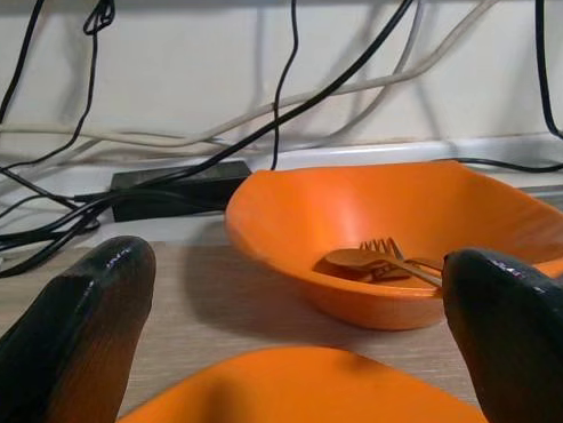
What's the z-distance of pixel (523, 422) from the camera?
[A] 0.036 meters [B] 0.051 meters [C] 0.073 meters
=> [C]
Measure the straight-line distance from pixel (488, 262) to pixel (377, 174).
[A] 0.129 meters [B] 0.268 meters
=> [B]
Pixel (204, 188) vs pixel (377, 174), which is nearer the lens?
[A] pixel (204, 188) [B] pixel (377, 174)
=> [B]
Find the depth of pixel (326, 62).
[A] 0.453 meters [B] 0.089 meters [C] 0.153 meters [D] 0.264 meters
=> [A]
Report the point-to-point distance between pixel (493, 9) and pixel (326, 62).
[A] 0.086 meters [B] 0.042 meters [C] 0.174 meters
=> [C]
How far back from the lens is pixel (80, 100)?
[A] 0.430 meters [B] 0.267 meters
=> [A]
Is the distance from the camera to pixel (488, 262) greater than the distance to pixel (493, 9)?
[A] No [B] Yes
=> [A]
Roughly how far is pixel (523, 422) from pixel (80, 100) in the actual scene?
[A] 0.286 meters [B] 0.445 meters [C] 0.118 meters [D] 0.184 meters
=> [B]
